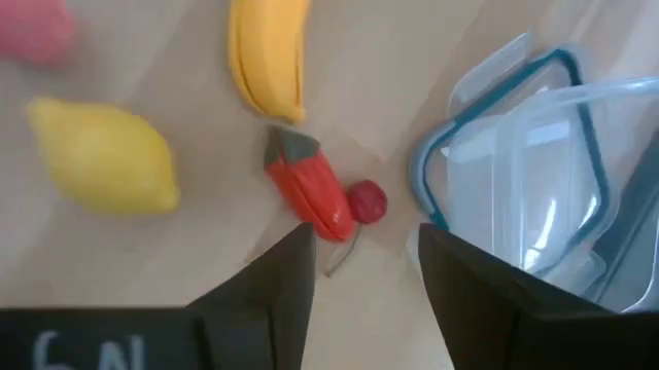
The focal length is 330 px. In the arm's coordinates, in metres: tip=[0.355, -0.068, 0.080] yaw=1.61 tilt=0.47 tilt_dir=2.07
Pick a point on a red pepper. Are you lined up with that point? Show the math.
Red pepper: pixel (299, 169)
Going straight down, the gripper lands at: (292, 199)
Offset right in the image ≈ 0.002 m
Offset up in the image ≈ 0.016 m
Image right, in the arm's axes = (cos(yaw), sin(yaw)) = (cos(1.61), sin(1.61)) = (-0.039, 0.999)
Image up, in the arm's axes = (-sin(yaw), cos(yaw)) = (-0.999, -0.039)
Move = offset right * image right + offset up * image up = 0.002 * (-0.039, 0.999) + 0.016 * (-0.999, -0.039) = (-0.016, 0.001) m
Target = tip + move = (0.355, -0.068) + (-0.016, 0.001) = (0.339, -0.067) m
Length of the move = sqrt((-0.016)^2 + 0.001^2) = 0.016 m
Lined up (within 0.02 m)? 0.016 < 0.02, so yes
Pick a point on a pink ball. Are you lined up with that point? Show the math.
Pink ball: pixel (37, 25)
Going straight down, the gripper lands at: (292, 199)
Offset right in the image ≈ -0.098 m
Offset up in the image ≈ 0.074 m
Image right, in the arm's axes = (cos(yaw), sin(yaw)) = (cos(1.61), sin(1.61)) = (-0.039, 0.999)
Image up, in the arm's axes = (-sin(yaw), cos(yaw)) = (-0.999, -0.039)
Move = offset right * image right + offset up * image up = -0.098 * (-0.039, 0.999) + 0.074 * (-0.999, -0.039) = (-0.070, -0.101) m
Target = tip + move = (0.355, -0.068) + (-0.070, -0.101) = (0.285, -0.169) m
Length of the move = sqrt((-0.070)^2 + (-0.101)^2) = 0.123 m
Lined up (within 0.02 m)? 0.123 >= 0.02, so no
